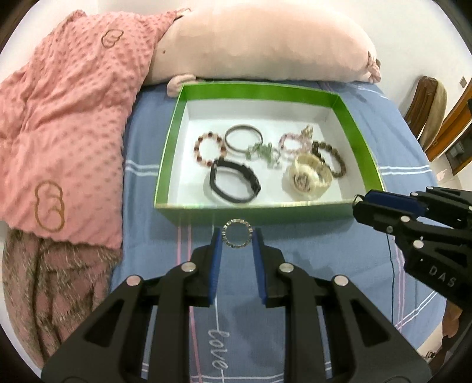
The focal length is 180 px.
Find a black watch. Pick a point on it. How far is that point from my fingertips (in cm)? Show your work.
Where the fingertips would meet: pixel (235, 235), depth ~ 13.1 cm
Black watch: pixel (246, 172), depth ~ 24.6 cm
Forward = object depth - fingertip depth = 24.6 - 13.1 = 11.5 cm
Right of the fingertips ~ 1.5 cm
Down from the fingertips ~ -5.6 cm
Distance = sqrt(forward**2 + right**2 + down**2) = sqrt(11.5**2 + 1.5**2 + (-5.6)**2) = 12.9 cm
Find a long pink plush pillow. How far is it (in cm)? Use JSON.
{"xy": [282, 40], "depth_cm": 27.1}
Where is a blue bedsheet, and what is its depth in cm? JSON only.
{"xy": [236, 337], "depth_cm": 16.8}
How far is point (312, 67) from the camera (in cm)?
31.4
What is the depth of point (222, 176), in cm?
25.9
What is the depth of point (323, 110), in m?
0.294
